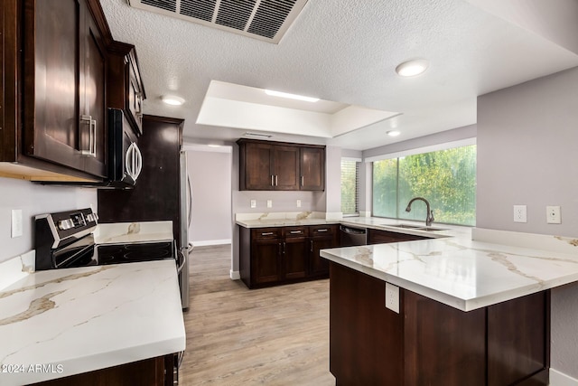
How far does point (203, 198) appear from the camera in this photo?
675 centimetres

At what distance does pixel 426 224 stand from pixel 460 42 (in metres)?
2.58

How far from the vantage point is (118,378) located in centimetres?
73

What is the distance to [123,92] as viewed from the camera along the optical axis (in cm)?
144

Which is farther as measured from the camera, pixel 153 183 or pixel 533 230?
pixel 153 183

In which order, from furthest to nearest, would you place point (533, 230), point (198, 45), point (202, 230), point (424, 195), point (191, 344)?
point (202, 230)
point (424, 195)
point (191, 344)
point (533, 230)
point (198, 45)

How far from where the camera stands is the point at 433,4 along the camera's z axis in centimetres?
121

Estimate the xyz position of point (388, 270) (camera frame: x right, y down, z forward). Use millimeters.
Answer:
(509, 396, 1360)

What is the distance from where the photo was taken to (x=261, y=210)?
14.2 ft

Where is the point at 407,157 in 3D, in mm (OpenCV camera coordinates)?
(1965, -583, 4410)

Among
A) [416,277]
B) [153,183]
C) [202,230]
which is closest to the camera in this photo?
[416,277]

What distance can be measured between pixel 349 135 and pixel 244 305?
8.74ft

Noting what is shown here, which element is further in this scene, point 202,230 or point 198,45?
point 202,230

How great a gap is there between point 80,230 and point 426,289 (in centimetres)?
210

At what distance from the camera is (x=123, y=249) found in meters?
2.09

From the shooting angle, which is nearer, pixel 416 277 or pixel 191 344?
pixel 416 277

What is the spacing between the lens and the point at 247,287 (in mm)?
3717

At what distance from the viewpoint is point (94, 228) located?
2104mm

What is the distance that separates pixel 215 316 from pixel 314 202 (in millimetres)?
2530

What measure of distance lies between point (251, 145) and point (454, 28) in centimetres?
293

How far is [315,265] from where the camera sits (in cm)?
401

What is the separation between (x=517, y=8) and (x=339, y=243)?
3.33 m

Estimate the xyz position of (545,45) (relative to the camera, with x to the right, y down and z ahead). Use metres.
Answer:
(1.46, -0.84, 1.52)
